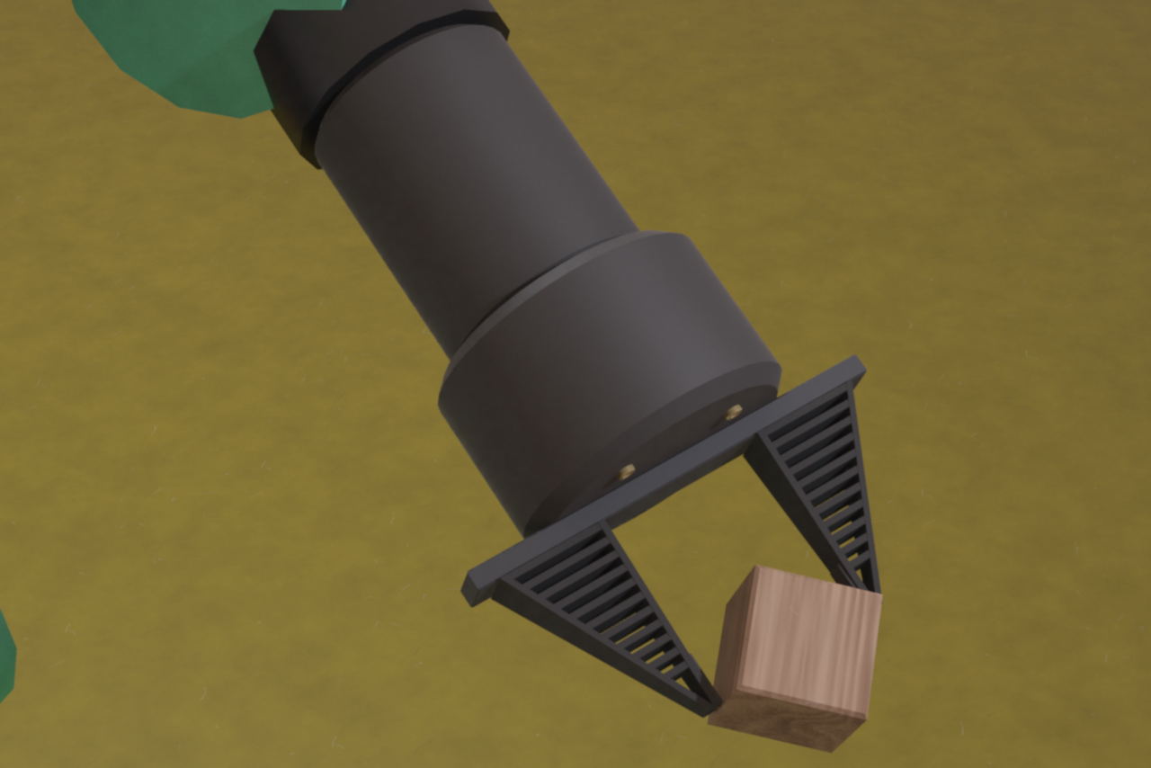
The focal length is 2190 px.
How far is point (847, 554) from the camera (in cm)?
57.4
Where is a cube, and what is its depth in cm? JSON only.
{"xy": [796, 659], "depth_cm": 54.3}
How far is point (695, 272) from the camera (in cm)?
56.6
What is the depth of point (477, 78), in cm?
58.1
